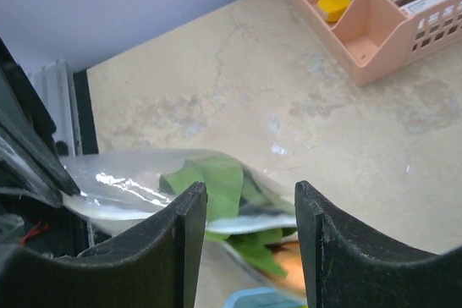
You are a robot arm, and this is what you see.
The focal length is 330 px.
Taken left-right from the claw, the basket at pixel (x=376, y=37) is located 0.18 m to the right.
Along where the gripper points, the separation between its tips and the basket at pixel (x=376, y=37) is 0.35 m.
